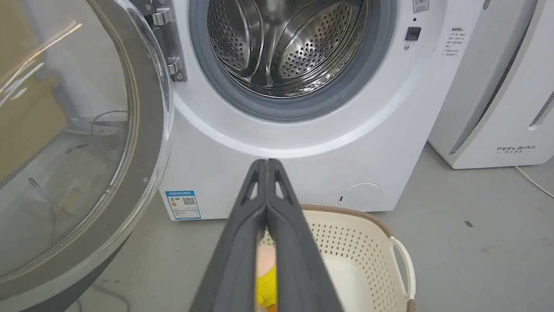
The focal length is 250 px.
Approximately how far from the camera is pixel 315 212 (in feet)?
1.790

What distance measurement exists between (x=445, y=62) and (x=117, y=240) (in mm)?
570

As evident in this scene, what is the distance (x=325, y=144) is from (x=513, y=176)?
78.1 cm

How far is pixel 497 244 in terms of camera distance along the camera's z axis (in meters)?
0.640

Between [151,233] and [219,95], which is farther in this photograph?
[151,233]

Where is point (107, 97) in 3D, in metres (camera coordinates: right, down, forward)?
(-0.214, -0.073, 0.300)

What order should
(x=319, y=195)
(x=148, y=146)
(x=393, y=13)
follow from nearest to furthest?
(x=148, y=146) < (x=393, y=13) < (x=319, y=195)

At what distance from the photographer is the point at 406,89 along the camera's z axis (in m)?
0.472

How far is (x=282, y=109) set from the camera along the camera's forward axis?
501 mm

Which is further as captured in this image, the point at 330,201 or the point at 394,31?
the point at 330,201

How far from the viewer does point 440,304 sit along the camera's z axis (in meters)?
0.529

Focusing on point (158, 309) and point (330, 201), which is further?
point (330, 201)

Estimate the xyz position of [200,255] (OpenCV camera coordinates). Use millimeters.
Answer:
(-191, 247, 612)

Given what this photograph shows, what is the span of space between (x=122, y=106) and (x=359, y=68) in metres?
0.396

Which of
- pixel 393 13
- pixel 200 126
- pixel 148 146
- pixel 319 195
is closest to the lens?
pixel 148 146

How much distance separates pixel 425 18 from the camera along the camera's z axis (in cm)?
40.4

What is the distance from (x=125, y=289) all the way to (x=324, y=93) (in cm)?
61.6

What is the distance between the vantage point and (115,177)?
1.051 feet

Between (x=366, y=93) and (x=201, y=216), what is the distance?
0.497 metres

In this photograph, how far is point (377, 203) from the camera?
66.5 centimetres

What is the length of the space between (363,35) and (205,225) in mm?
590

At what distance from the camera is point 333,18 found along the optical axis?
66.3 centimetres

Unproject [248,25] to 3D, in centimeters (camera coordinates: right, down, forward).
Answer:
(-8.7, -39.1, 72.7)
